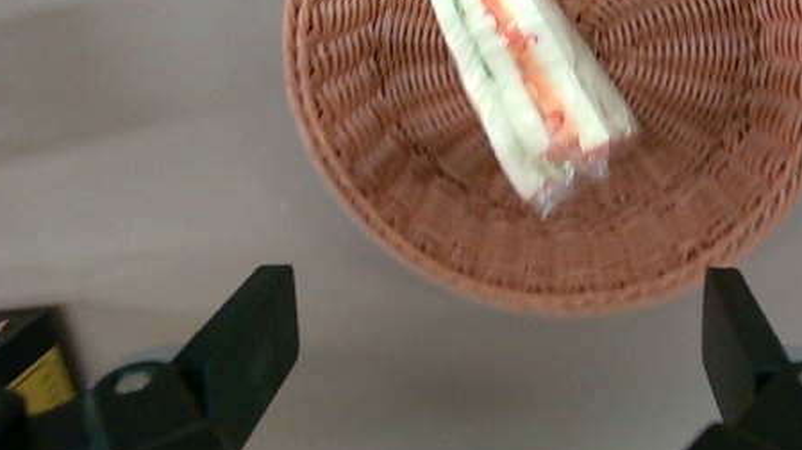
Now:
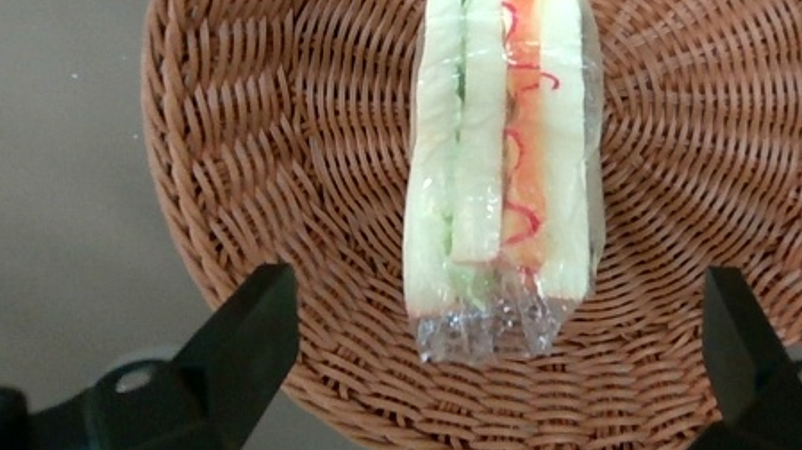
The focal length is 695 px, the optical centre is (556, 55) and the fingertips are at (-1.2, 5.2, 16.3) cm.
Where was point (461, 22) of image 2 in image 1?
[469, 36]
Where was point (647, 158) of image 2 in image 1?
[635, 69]
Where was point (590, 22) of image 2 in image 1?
out of view
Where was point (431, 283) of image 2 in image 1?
[526, 177]
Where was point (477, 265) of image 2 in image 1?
[544, 154]
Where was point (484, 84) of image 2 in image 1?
[498, 61]
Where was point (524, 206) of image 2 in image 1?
[552, 111]
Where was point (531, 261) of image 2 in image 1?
[572, 136]
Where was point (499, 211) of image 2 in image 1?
[540, 121]
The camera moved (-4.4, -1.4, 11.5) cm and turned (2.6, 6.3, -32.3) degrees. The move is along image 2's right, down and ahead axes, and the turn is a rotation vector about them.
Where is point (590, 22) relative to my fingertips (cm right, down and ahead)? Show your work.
Same point in image 1: out of view, so can't triangulate
Depth ≈ 21.9 cm
Right of the camera = (x - centre x) · depth / focal length = (590 - 556) · 21.9 / 695 = 1.1 cm
Down from the camera = (y - centre y) · depth / focal length = (22 - 55) · 21.9 / 695 = -1.0 cm
Offset = (right, down, depth) - fingertips = (1.1, -1.0, 21.9) - (-1.2, 5.2, 16.3) = (2.3, -6.2, 5.6) cm
Between the fingers? no
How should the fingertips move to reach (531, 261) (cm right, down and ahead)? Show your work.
Same point in image 1: (572, 136)
Lens distortion: small
With the camera's turn undone = (572, 136) rotated by (-2.6, -6.3, 32.3) degrees = (444, 142)
Disparity in y = 142 - 261 = -119 px
Pixels from centre = 142 - 55 = 87 px
Depth = (focal length · move down - pixels from centre · move ahead) / disparity = (695 · (-1.4) - 87 · 11.5) / (-119) = (-973 - 1000.5) / (-119) = -1973.5 / (-119) = 16.6 cm
Right of the camera = (x - centre x) · depth / focal length = (531 - 556) · 16.6 / 695 = -0.6 cm
Down from the camera = (y - centre y) · depth / focal length = (261 - 55) · 16.6 / 695 = 4.9 cm
Offset = (right, down, depth) - fingertips = (-0.6, 4.9, 16.6) - (-1.2, 5.2, 16.3) = (0.6, -0.3, 0.3) cm
Between the fingers? yes
